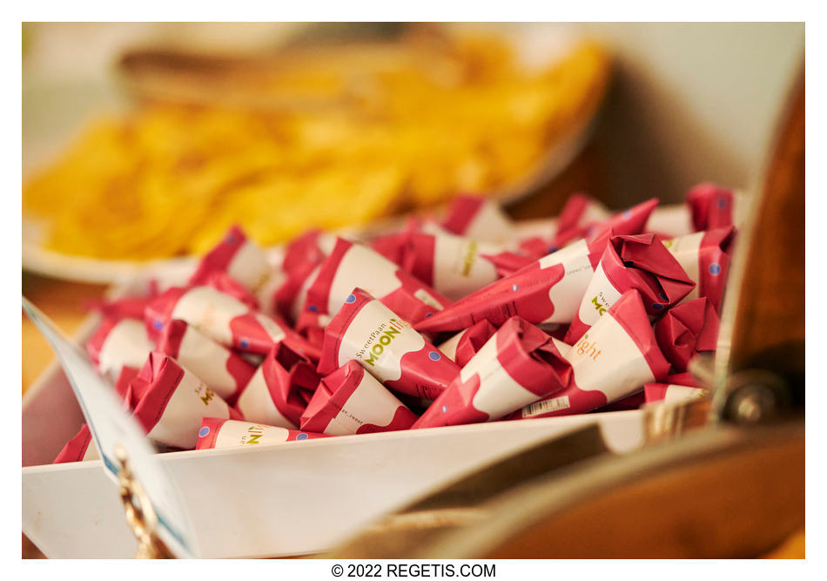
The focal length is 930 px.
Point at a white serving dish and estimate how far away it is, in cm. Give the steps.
Pixel: (262, 480)
Opposite edges: (23, 493), (641, 441)
Span in pixels = √((641 − 23)² + (493 − 441)²) = 620 px
Real span ≈ 22.6 cm
Depth = focal length × real span / span in pixels = 930 × 22.6 / 620 = 33.9 cm
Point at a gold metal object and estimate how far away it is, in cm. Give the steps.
Pixel: (139, 512)
Opposite edges: (117, 447), (156, 558)
Span in pixels = √((156 − 117)² + (558 − 447)²) = 118 px
Real span ≈ 3.8 cm
Depth = focal length × real span / span in pixels = 930 × 3.8 / 118 = 29.9 cm
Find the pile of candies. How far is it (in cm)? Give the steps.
Pixel: (421, 324)
Opposite edges: (103, 371), (724, 277)
Span in pixels = √((724 − 103)² + (371 − 277)²) = 628 px
Real span ≈ 25.2 cm
Depth = focal length × real span / span in pixels = 930 × 25.2 / 628 = 37.3 cm
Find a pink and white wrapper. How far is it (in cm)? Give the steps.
Pixel: (526, 292)
Opposite edges: (420, 330), (599, 259)
Span in pixels = √((599 − 420)² + (330 − 259)²) = 193 px
Real span ≈ 7.7 cm
Depth = focal length × real span / span in pixels = 930 × 7.7 / 193 = 37.1 cm
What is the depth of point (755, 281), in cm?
26.0
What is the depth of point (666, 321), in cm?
34.8
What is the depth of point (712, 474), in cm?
24.9
